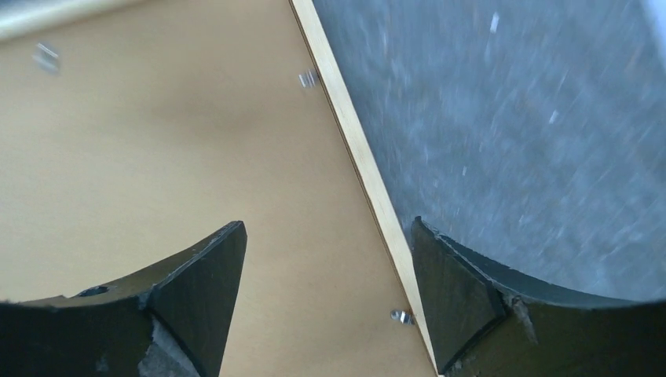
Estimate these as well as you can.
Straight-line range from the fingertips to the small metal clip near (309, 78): 16.1 centimetres.
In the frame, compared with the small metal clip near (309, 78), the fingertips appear lower.
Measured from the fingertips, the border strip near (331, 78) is 15.8 centimetres away.
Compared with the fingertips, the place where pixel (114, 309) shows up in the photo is lower.
